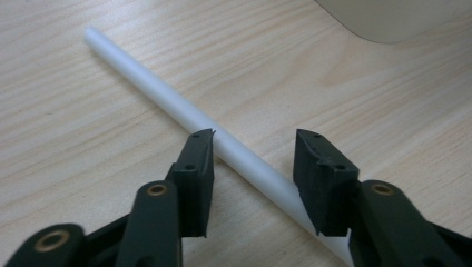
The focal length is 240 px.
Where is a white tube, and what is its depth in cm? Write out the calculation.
Position in the image: (279, 189)
Opposite edges: (215, 152), (230, 134)
Apparent size = √((230 - 215)² + (152 - 134)²) = 23 px
Real size ≈ 1.0 cm
Depth = focal length · real size / apparent size = 240 · 1.0 / 23 = 10.4 cm
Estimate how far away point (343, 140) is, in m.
0.120
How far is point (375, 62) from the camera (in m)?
0.143
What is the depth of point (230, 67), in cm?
13.9
